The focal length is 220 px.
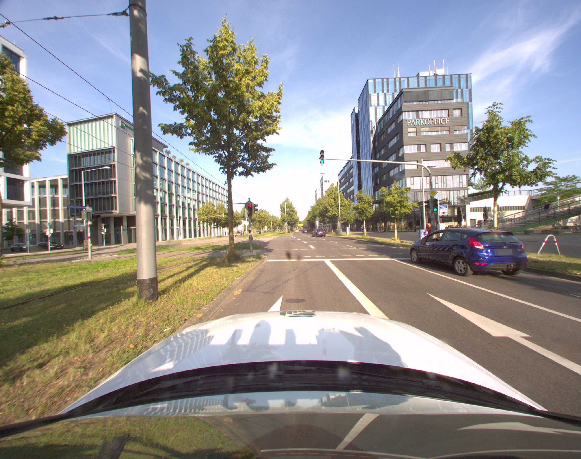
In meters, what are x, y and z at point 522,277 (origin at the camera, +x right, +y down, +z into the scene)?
(6.53, 1.40, 6.23)

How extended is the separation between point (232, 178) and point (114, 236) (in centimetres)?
6081

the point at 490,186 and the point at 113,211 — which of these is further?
the point at 113,211

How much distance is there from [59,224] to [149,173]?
258 ft

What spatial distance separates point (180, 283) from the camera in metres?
5.55

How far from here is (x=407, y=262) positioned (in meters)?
9.32

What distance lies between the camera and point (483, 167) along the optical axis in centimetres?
990

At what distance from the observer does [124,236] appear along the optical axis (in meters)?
47.4

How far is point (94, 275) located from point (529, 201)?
64042 millimetres

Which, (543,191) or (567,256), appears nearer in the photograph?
(567,256)

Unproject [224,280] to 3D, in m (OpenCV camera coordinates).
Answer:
(-1.91, 1.41, 5.98)

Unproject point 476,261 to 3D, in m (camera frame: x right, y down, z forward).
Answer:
(5.13, 0.93, 6.13)

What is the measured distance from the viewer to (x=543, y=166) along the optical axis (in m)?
8.42

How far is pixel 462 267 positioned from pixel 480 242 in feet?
3.09

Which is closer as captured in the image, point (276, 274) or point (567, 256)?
point (276, 274)

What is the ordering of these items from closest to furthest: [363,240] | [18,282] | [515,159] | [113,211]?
1. [18,282]
2. [515,159]
3. [363,240]
4. [113,211]

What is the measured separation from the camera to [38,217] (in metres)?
59.3

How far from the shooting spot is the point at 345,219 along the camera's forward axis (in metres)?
37.3

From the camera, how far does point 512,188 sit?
8.77m

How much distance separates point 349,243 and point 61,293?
18535 millimetres

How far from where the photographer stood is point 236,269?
7.13 m

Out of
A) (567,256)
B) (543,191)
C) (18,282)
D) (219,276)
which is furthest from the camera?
(543,191)

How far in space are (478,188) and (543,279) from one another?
5.47 metres
